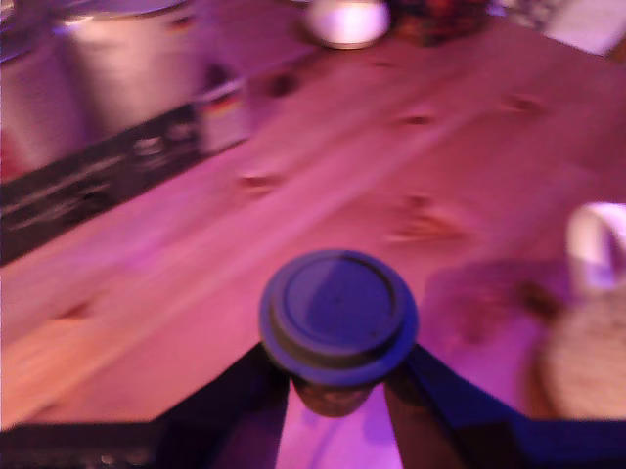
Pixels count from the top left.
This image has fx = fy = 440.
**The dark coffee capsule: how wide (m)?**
Around 0.034 meters

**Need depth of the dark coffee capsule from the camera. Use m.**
Around 0.092 meters

